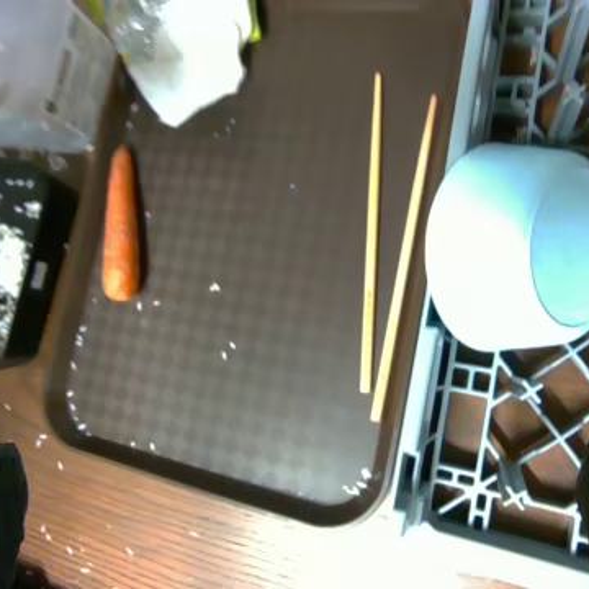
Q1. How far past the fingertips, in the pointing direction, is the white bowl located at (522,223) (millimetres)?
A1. 166 mm

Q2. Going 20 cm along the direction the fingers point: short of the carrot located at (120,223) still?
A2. yes

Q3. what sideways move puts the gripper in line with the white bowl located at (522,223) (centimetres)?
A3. 10 cm to the right

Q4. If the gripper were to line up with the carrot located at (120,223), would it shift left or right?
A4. left

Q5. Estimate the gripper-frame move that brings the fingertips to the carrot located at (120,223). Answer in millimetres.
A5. 158 mm to the left / 59 mm down / 348 mm forward

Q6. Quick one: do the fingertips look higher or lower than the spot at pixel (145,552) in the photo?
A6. higher

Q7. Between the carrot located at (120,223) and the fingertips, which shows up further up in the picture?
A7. the carrot located at (120,223)

